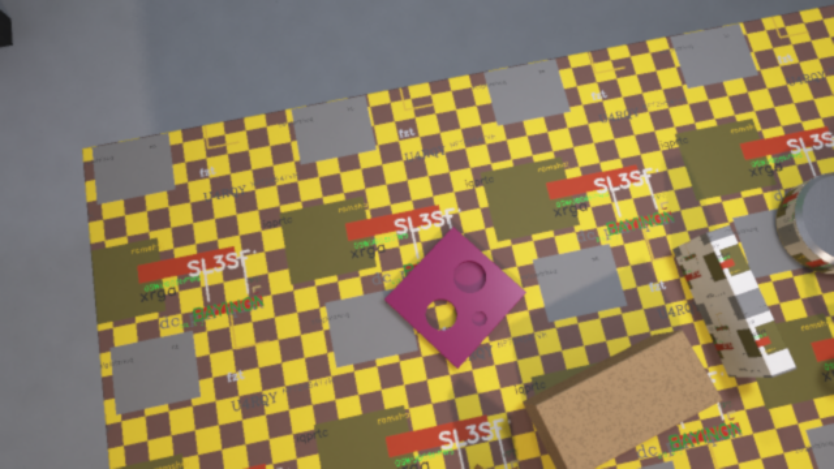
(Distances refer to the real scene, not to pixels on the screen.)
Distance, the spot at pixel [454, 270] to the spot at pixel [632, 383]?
About 16.9cm
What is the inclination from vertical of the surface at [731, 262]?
About 90 degrees
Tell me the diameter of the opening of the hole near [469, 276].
About 2.9cm
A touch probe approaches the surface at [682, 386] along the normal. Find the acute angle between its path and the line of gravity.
About 0 degrees
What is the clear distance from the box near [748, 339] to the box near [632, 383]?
About 3.9cm
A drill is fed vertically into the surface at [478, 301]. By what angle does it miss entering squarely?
About 0 degrees
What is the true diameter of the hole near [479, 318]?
About 1.3cm
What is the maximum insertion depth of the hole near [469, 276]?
About 0.7cm
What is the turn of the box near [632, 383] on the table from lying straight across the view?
About 26 degrees
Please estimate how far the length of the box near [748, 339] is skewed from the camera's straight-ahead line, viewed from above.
About 19 degrees
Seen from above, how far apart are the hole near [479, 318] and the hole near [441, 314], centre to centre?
About 3.3cm
